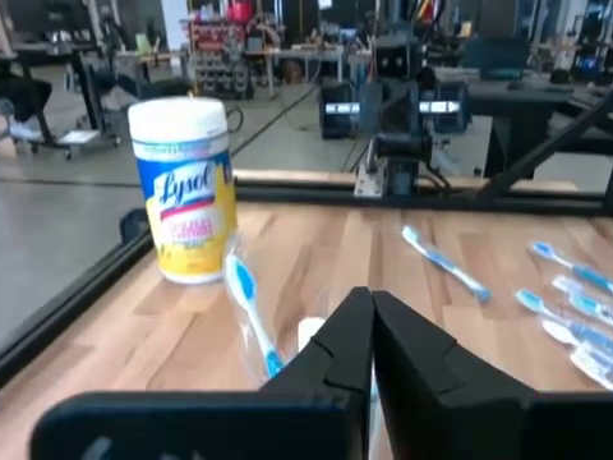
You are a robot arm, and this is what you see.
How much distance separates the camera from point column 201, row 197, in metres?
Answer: 0.500 metres
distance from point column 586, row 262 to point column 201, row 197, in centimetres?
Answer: 54.6 centimetres
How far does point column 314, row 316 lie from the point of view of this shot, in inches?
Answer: 19.5 inches
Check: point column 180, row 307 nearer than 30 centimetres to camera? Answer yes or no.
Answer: No
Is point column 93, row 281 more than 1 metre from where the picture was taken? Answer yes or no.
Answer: No
